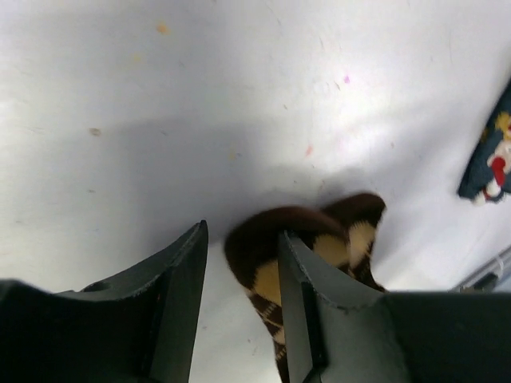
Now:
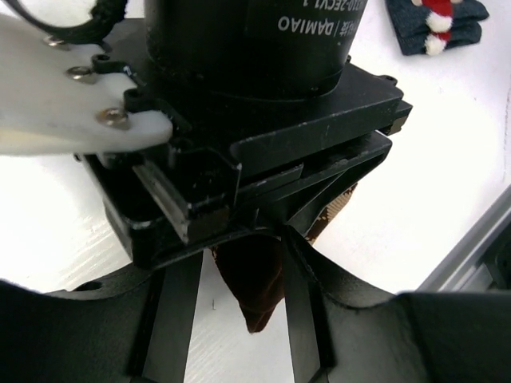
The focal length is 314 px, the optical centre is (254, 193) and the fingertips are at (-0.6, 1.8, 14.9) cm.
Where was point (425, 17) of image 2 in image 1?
[488, 180]
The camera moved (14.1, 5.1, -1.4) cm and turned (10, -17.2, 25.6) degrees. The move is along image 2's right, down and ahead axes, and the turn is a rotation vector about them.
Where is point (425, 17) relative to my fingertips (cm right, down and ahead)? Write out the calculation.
In image 1: (488, 180)
Lens distortion: small
With the camera's turn undone = (488, 180) rotated by (-10, 17.2, -25.6) degrees = (641, 82)
Parallax in x = 641 - 425 = 216 px
Pixels from centre = 641 - 254 = 387 px
Depth = (focal length * move right - pixels from centre * move ahead) / parallax = (314 * 14.1 - 387 * (-1.4)) / 216 = (4427.4 - (-541.8)) / 216 = 4969.2 / 216 = 23.0 cm
Right of the camera: about 12.7 cm
Down from the camera: about -13.1 cm
Offset = (right, down, depth) - fingertips = (12.7, -13.1, 23.0) - (-0.6, 1.8, 14.9) = (13.3, -14.9, 8.1) cm
Would closing now pinch that exact spot? no
